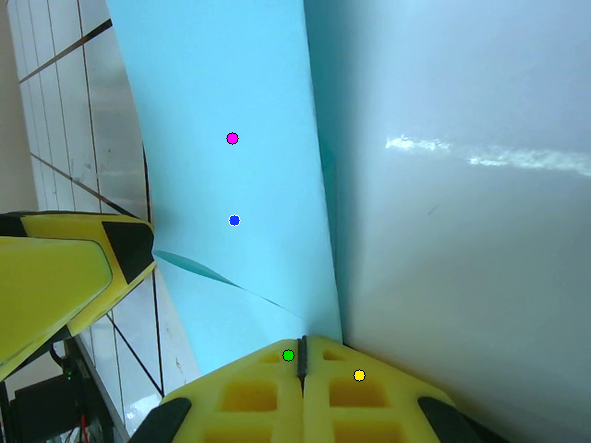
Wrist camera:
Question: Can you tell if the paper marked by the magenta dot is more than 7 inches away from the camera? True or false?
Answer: False

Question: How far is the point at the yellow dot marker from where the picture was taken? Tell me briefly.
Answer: It's 2.8 inches away.

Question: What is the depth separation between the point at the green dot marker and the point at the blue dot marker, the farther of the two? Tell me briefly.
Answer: Approximately 1.3 inches.

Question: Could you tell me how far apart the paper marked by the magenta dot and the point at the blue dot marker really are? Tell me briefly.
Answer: 1.0 inches or so.

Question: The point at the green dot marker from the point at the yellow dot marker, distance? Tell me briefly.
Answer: About 0.7 inches.

